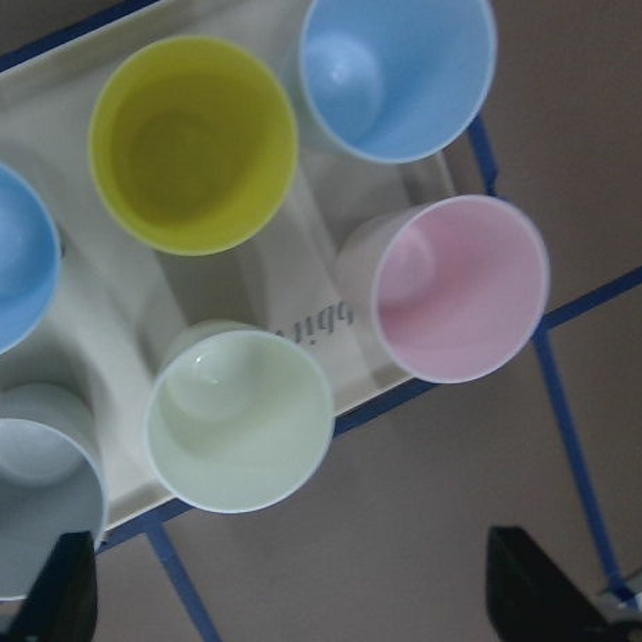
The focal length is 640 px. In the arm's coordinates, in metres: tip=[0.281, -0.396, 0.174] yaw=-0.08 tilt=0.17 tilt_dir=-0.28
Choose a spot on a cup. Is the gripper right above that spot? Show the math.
Cup: pixel (193, 126)
Spot straight below the gripper: (209, 380)
Error right in the image ≈ -0.006 m
Error up in the image ≈ 0.122 m
Image right, in the arm's axes = (cos(yaw), sin(yaw)) = (cos(-0.08), sin(-0.08)) = (0.997, -0.080)
Image up, in the arm's axes = (-sin(yaw), cos(yaw)) = (0.080, 0.997)
Move = error right * image right + error up * image up = -0.006 * (0.997, -0.080) + 0.122 * (0.080, 0.997) = (0.004, 0.122) m
Goal = tip + move = (0.281, -0.396) + (0.004, 0.122) = (0.285, -0.274) m
Length of the move = sqrt(0.004^2 + 0.122^2) = 0.122 m
Lined up (within 0.02 m)? 0.122 >= 0.02, so no
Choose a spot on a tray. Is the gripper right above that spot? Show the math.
Tray: pixel (127, 296)
Spot straight below the gripper: (209, 380)
Error right in the image ≈ -0.038 m
Error up in the image ≈ 0.043 m
Image right, in the arm's axes = (cos(yaw), sin(yaw)) = (cos(-0.08), sin(-0.08)) = (0.997, -0.080)
Image up, in the arm's axes = (-sin(yaw), cos(yaw)) = (0.080, 0.997)
Move = error right * image right + error up * image up = -0.038 * (0.997, -0.080) + 0.043 * (0.080, 0.997) = (-0.034, 0.046) m
Goal = tip + move = (0.281, -0.396) + (-0.034, 0.046) = (0.247, -0.350) m
Length of the move = sqrt((-0.034)^2 + 0.046^2) = 0.057 m
Lined up (within 0.02 m)? 0.057 >= 0.02, so no
